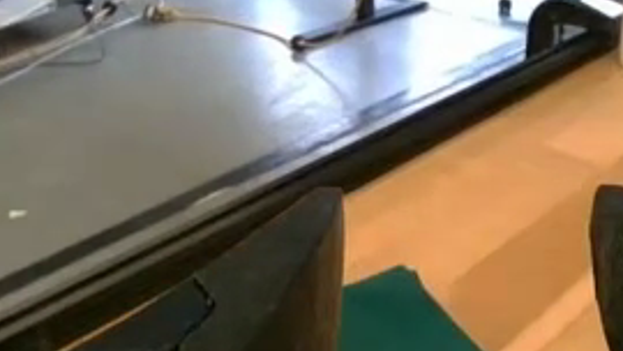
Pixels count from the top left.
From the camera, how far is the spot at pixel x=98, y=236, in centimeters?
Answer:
It's 194.1 cm away.
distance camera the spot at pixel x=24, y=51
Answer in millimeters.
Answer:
Estimated at 3084 mm.
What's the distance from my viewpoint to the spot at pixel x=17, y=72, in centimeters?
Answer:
Around 291.3 cm.
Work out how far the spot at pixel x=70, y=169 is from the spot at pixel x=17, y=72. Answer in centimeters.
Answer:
My estimate is 86.3 cm.
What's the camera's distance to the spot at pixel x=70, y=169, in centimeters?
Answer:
About 224.7 cm from the camera.
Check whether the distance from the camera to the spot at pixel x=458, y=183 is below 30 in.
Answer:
Yes
